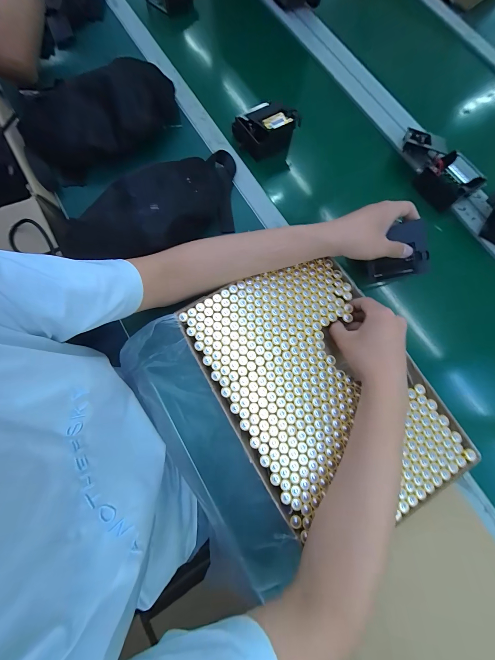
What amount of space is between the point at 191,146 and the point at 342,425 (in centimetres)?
58.1

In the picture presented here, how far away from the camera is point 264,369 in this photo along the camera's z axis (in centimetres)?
36.0

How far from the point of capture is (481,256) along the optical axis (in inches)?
21.46

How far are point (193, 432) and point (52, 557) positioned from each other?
0.622 feet

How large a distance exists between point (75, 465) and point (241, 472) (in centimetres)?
18.6

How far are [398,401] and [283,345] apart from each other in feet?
0.506

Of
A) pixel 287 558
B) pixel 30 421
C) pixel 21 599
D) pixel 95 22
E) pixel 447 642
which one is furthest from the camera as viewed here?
pixel 95 22

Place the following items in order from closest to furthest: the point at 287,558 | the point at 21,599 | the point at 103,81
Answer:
the point at 21,599, the point at 287,558, the point at 103,81

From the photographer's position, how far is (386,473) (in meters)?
0.277

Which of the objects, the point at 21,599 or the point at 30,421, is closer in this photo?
the point at 21,599

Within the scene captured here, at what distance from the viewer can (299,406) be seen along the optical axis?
1.147 ft

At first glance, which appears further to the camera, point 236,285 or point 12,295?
point 236,285

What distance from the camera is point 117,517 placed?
254 millimetres

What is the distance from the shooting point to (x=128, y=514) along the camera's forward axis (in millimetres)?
263

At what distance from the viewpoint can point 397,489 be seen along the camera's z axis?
10.46 inches

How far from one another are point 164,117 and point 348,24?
2.636 ft

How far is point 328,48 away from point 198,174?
49.8 centimetres

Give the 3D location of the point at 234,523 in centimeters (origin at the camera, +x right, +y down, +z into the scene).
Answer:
(-1.7, 25.2, 33.9)

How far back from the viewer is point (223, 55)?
1.209 meters

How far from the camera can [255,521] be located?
1.068 feet

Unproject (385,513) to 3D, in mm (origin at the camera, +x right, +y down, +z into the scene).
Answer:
(138, 183, 259)

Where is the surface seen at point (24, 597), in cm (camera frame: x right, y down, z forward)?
(-14.1, 16.9, 16.4)

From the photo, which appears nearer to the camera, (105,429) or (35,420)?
(35,420)
